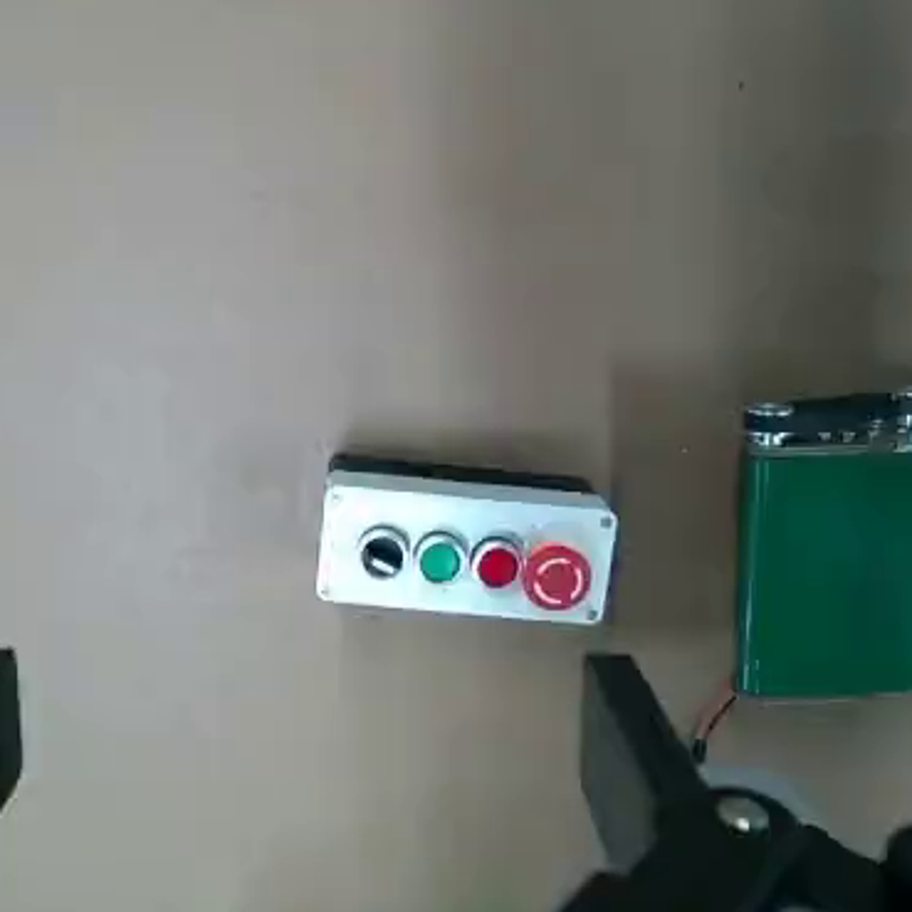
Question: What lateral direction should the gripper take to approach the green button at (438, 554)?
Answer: right

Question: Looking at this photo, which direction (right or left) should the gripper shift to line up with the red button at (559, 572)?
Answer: right

